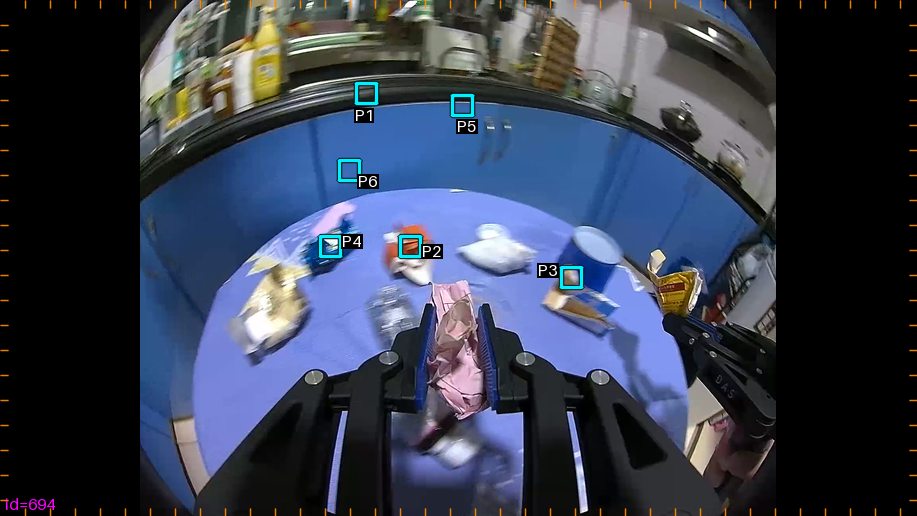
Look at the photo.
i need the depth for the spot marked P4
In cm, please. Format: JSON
{"estimate_cm": 24.6}
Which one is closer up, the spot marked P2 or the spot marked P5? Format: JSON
{"estimate": "spot marked P2"}
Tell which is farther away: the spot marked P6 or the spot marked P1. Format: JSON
{"estimate": "spot marked P6"}
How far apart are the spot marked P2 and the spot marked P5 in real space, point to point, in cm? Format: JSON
{"estimate_cm": 31.8}
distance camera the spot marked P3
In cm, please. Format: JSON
{"estimate_cm": 24.1}
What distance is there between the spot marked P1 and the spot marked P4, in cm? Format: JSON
{"estimate_cm": 24.5}
